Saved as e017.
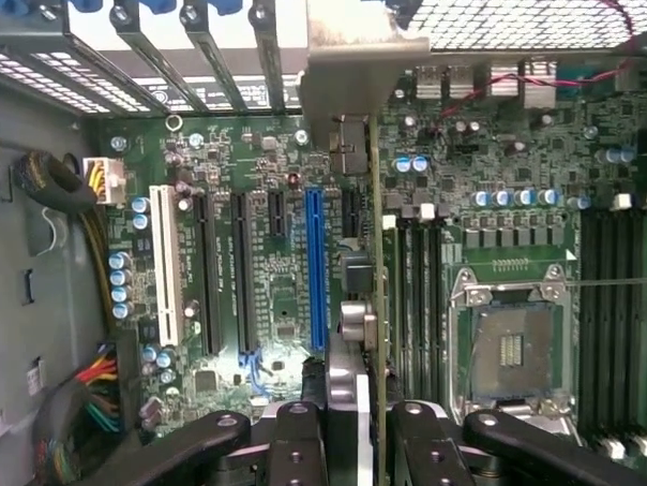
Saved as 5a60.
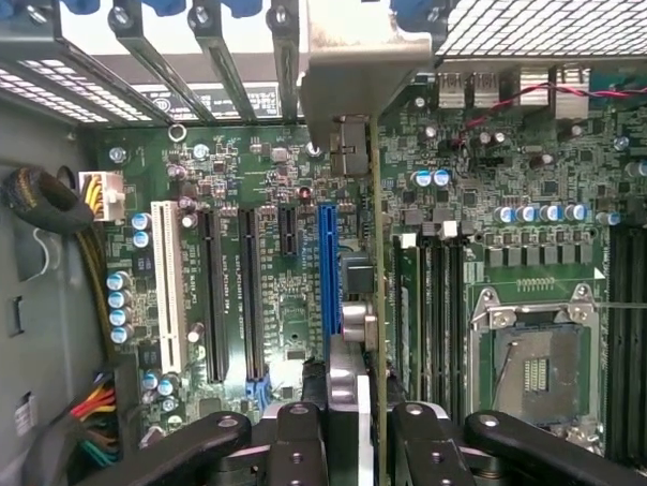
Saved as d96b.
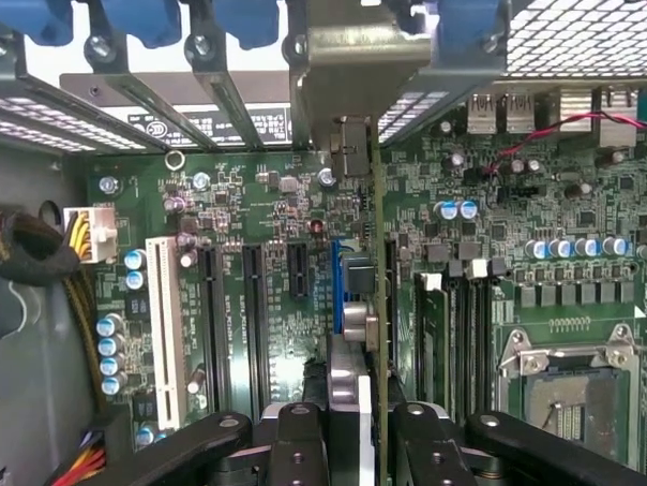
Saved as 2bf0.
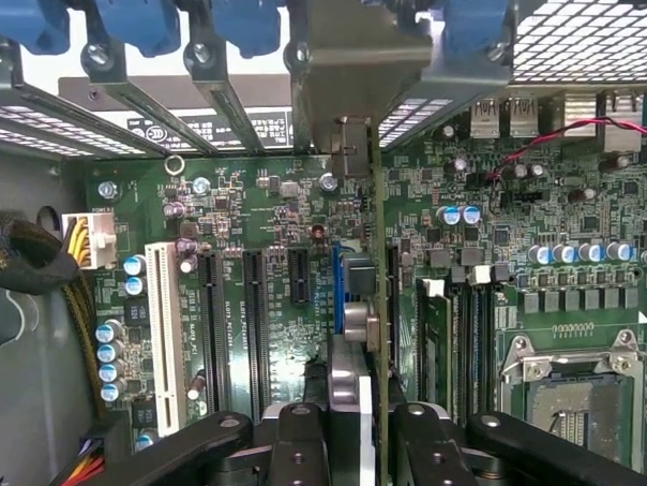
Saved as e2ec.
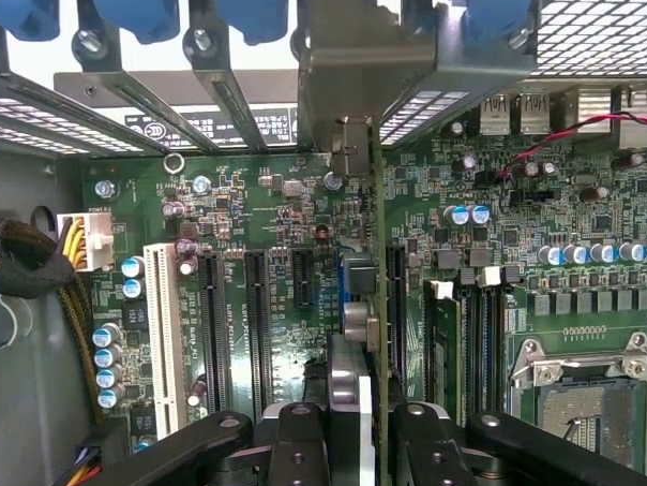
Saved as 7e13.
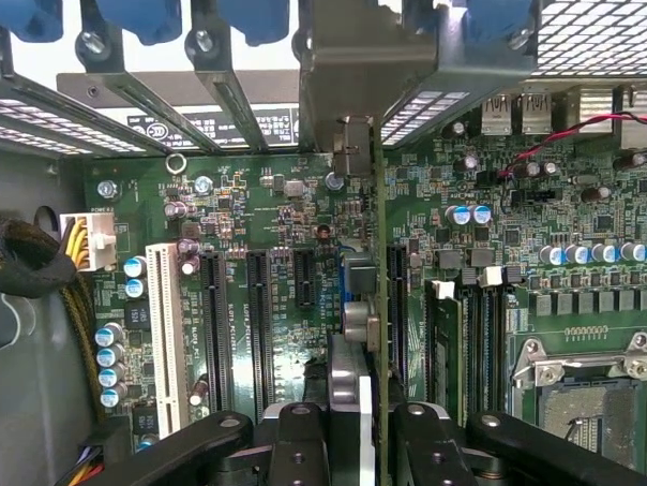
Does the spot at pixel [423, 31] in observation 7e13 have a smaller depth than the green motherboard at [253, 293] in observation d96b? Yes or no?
yes
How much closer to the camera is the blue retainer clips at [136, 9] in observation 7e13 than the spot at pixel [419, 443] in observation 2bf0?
2.0 cm
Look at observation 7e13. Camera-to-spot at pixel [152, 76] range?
about 8.7 cm
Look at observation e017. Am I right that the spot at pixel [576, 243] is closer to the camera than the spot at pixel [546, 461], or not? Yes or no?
no
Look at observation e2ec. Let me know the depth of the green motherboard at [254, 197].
about 18.9 cm
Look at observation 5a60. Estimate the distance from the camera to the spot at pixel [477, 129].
about 22.5 cm
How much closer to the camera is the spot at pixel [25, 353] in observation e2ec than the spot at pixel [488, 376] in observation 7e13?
4.7 cm
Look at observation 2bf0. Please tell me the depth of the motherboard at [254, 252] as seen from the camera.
about 18.9 cm
